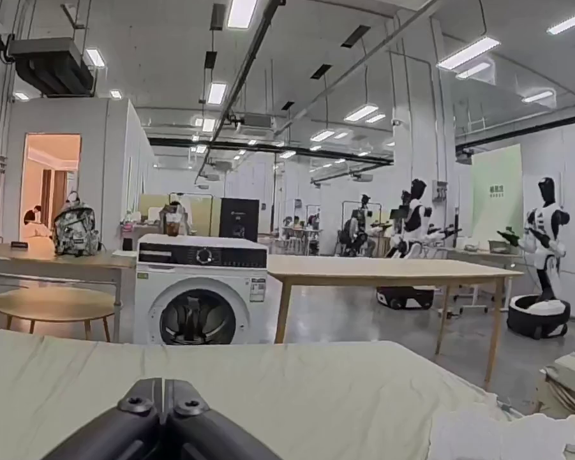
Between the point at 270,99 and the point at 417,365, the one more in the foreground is the point at 417,365.
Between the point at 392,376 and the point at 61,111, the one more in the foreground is the point at 392,376.
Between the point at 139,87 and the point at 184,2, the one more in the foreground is the point at 184,2.
